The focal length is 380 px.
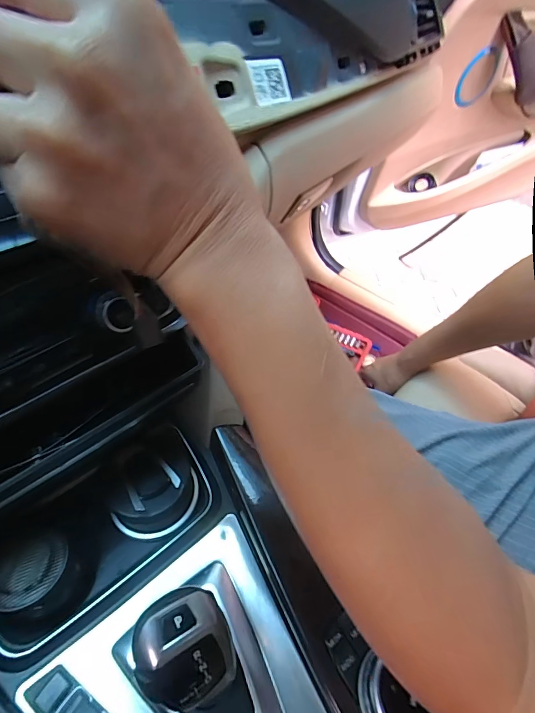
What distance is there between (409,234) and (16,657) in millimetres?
1769

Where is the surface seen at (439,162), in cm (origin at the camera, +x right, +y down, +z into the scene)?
(48.9, -55.0, 107.6)

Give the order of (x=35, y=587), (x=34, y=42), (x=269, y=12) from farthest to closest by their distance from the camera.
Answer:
(x=269, y=12)
(x=35, y=587)
(x=34, y=42)

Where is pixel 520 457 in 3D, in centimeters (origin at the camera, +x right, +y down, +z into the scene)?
(26.3, 10.5, 39.5)

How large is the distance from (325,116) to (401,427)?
0.32m

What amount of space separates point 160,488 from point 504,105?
1.31m

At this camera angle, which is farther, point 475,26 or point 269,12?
point 475,26

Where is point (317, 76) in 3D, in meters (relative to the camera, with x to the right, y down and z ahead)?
(0.045, -0.253, 0.342)

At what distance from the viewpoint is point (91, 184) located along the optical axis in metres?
0.13

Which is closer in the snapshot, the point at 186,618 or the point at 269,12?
the point at 186,618

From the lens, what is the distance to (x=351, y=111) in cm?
39.8

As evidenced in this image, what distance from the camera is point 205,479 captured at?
36.2 cm

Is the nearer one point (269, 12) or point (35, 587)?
point (35, 587)

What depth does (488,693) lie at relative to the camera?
14.8cm

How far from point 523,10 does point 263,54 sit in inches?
37.60

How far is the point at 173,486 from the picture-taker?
1.078ft

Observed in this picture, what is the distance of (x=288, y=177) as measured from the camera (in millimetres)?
352

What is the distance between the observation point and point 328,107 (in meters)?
0.36

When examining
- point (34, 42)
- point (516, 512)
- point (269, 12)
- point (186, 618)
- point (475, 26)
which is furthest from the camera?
point (475, 26)

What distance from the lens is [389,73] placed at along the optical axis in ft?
1.50

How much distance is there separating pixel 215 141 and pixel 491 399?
23.94 inches

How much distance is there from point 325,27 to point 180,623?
46.9 centimetres

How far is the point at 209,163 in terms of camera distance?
149mm
